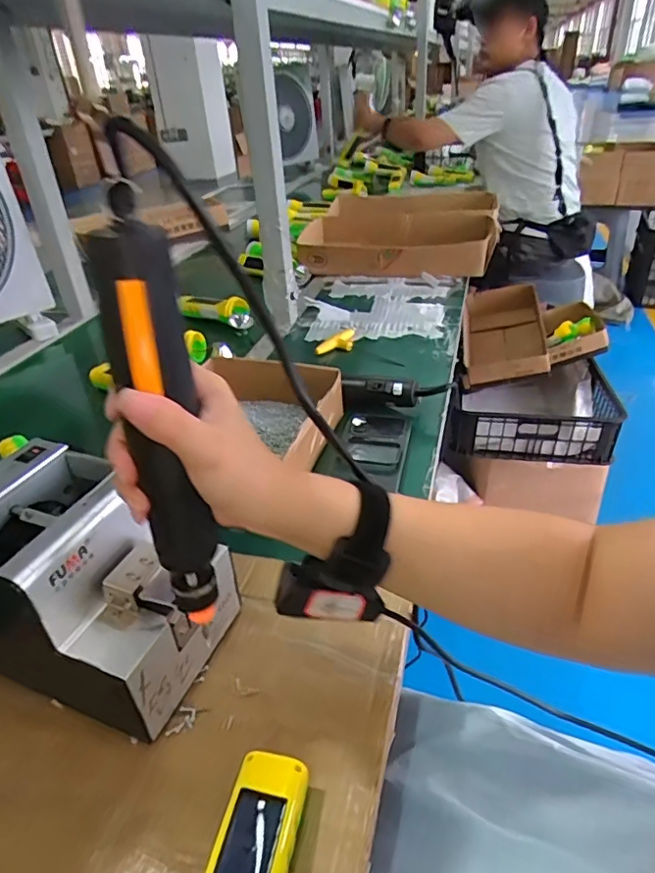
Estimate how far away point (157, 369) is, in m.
0.279
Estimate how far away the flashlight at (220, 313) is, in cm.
103.5
